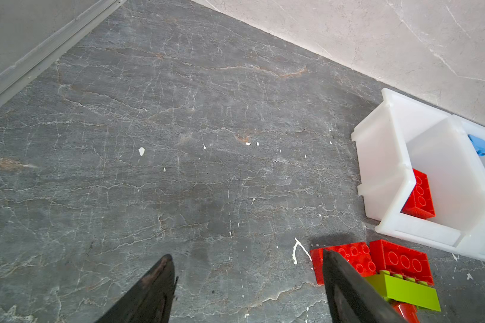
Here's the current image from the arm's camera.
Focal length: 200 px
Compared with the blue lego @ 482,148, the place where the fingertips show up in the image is lower.
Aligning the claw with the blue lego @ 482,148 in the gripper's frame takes 359 millimetres right and 42 millimetres down.
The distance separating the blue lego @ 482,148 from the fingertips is 420 millimetres.
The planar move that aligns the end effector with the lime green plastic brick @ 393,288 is 145 millimetres right and 116 millimetres down.
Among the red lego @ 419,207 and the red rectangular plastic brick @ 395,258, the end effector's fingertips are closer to the red rectangular plastic brick.
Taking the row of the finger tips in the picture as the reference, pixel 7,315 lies below it.
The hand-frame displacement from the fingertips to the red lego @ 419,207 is 232 millimetres right, 96 millimetres down and 150 millimetres forward.
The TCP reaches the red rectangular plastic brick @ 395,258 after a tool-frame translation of 167 millimetres right, 115 millimetres down and 92 millimetres forward.
